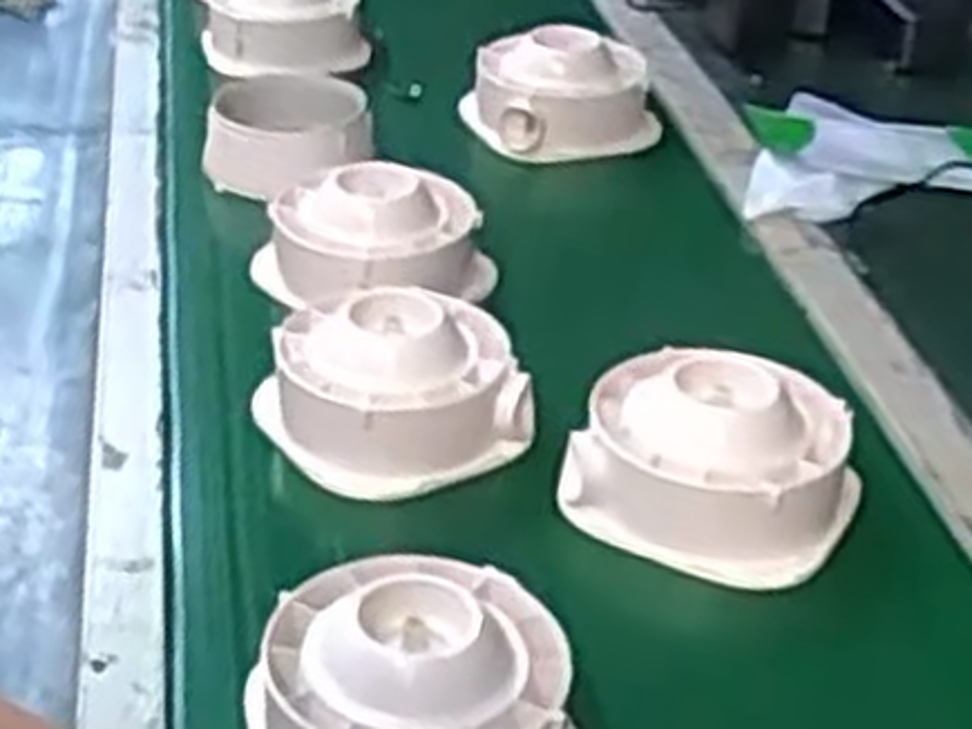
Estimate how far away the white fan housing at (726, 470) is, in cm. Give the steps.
Edges: (557, 479), (860, 479)
Physical size ≈ 15.6 cm
Size in pixels = 860 − 557 = 303 px
Focal length ≈ 1660 px
Depth = focal length × physical size / size in pixels = 1660 × 15.6 / 303 = 85.5 cm
